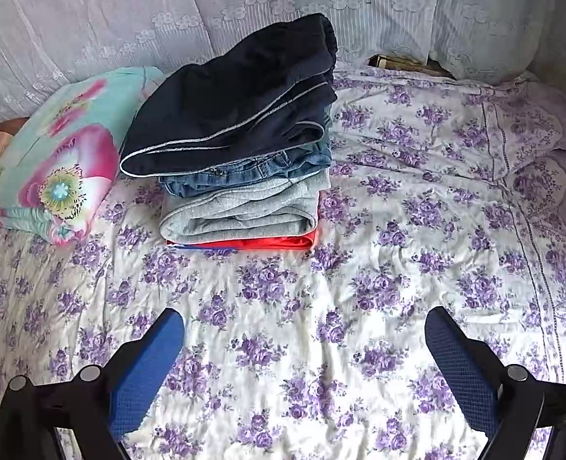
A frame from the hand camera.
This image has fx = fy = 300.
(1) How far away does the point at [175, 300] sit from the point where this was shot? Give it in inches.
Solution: 15.7 inches.
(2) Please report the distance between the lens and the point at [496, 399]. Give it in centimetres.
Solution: 5.6 centimetres.
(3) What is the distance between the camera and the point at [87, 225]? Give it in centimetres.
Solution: 45.5 centimetres.
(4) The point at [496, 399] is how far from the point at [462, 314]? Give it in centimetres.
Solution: 36.0 centimetres.
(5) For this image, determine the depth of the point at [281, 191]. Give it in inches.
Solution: 15.4 inches.
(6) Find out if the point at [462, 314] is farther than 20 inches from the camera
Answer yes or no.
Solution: No.
